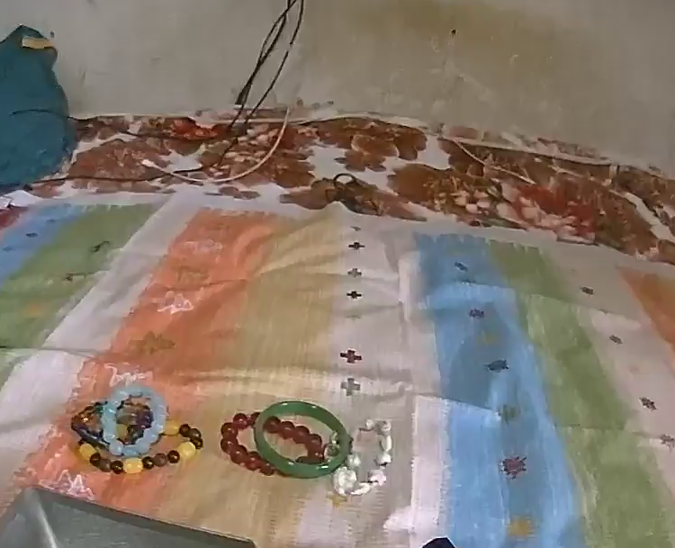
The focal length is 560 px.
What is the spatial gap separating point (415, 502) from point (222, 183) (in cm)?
67.7

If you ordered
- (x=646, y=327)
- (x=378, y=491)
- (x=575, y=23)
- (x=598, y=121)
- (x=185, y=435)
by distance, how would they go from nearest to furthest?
(x=378, y=491), (x=185, y=435), (x=646, y=327), (x=575, y=23), (x=598, y=121)

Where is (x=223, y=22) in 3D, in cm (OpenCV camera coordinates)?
(-20.2, -53.6, 106.1)

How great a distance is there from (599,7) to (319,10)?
0.570 metres

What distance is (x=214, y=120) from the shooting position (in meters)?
1.123

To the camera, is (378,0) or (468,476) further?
(378,0)

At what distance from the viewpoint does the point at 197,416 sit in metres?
0.422

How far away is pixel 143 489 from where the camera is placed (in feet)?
1.137

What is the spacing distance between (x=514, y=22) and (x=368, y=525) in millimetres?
1002

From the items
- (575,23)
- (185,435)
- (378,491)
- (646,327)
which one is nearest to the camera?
(378,491)

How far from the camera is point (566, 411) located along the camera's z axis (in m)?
0.473

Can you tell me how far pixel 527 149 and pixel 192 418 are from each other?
89.8cm

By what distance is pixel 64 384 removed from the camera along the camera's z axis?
426mm

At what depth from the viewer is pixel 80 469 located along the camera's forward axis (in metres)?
0.351

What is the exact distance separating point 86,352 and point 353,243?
1.217 feet

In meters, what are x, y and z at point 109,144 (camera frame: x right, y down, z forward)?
(-0.438, -0.277, 1.029)

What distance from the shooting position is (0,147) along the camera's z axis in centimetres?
90.7

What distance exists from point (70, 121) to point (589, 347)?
3.491 ft

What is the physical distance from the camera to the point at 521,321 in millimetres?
603

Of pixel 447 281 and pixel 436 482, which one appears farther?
pixel 447 281

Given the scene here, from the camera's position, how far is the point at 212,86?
1.127 m

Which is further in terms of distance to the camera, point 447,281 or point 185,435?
point 447,281

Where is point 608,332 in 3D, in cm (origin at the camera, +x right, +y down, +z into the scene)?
(33.6, 5.1, 62.0)
